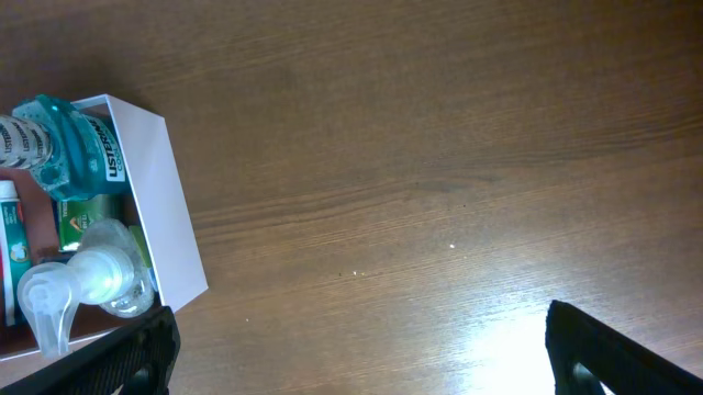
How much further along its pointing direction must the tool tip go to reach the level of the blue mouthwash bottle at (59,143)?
Estimated 16.5 centimeters.
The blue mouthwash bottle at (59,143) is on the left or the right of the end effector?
I'd say left.
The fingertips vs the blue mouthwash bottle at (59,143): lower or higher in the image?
In the image, the fingertips appear lower than the blue mouthwash bottle at (59,143).
